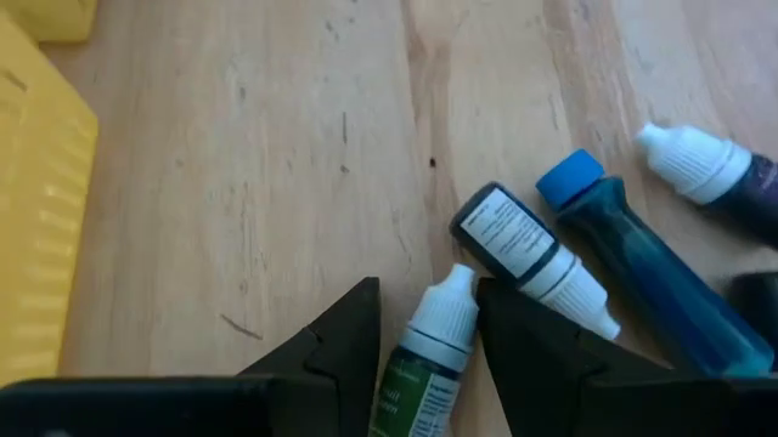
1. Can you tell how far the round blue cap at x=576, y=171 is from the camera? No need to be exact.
About 10 centimetres
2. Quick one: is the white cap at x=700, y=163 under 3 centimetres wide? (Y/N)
Y
